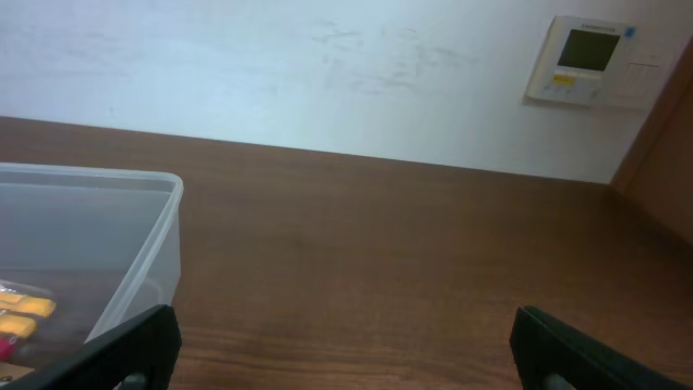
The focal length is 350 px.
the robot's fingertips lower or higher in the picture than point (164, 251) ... lower
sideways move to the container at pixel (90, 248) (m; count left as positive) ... 0.224
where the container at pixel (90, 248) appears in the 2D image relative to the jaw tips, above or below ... above
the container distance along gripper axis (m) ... 0.186
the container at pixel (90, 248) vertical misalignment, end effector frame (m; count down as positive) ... 0.100
